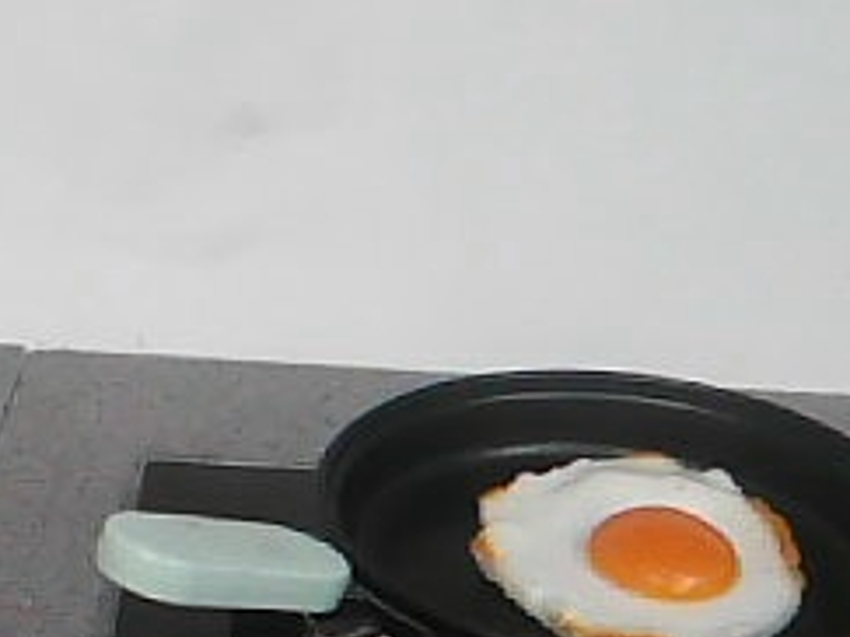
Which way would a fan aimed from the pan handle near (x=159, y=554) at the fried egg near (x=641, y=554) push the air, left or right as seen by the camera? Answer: Right
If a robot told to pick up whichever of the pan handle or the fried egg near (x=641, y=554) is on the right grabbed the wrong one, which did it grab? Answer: The pan handle
